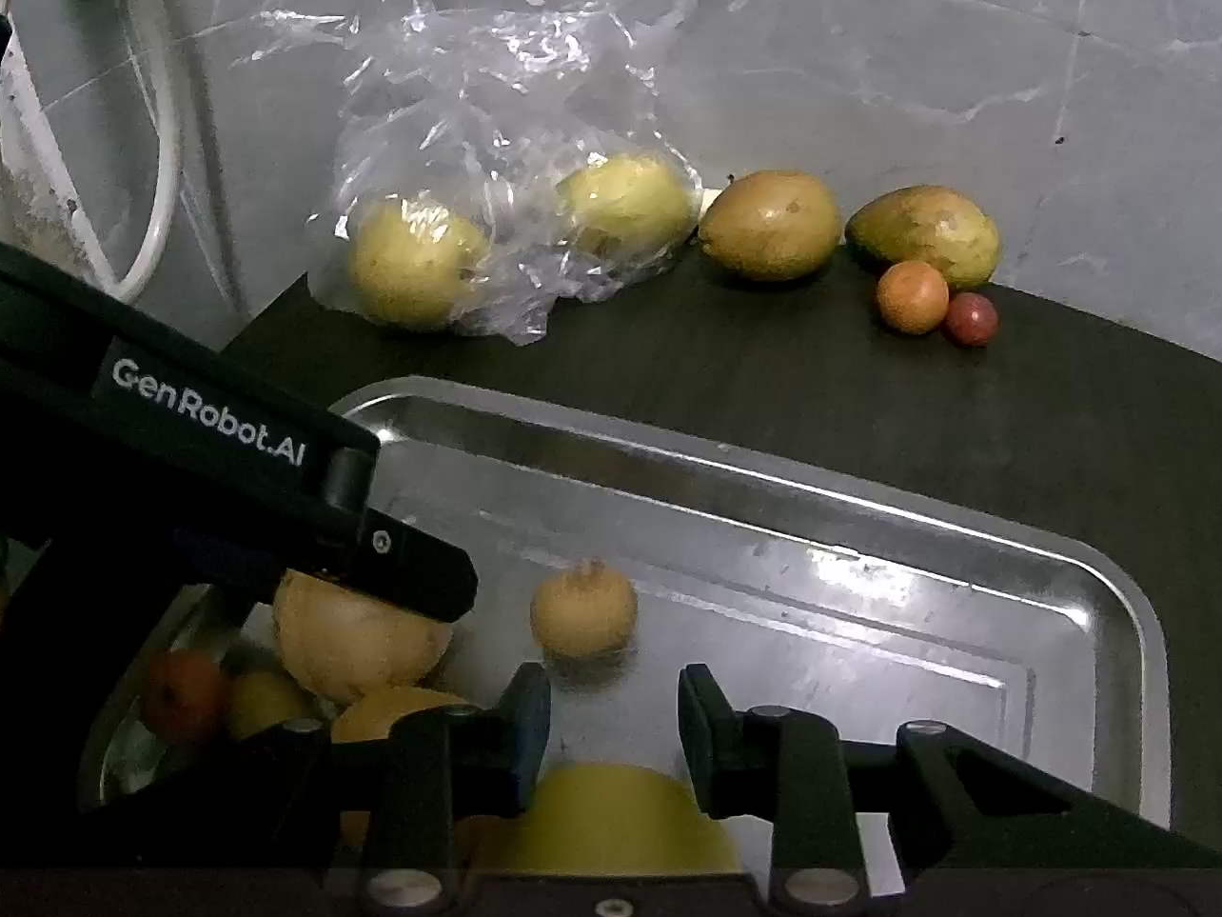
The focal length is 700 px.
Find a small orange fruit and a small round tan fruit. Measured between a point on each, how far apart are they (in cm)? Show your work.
Small orange fruit: at (912, 296), depth ~ 27.4 cm
Small round tan fruit: at (583, 613), depth ~ 18.2 cm
Offset across the image ~ 18.0 cm
Depth offset = 27.4 - 18.2 = 9.2 cm
Straight-line distance = sqrt(offset across the image**2 + depth offset**2) = sqrt(18.0**2 + 9.2**2) = 20.2 cm
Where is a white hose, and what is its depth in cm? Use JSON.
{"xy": [169, 171], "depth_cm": 39.0}
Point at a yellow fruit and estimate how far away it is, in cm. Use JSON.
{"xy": [617, 818], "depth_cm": 11.6}
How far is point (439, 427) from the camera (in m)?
0.258
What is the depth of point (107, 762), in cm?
16.2
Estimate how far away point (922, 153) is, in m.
0.289
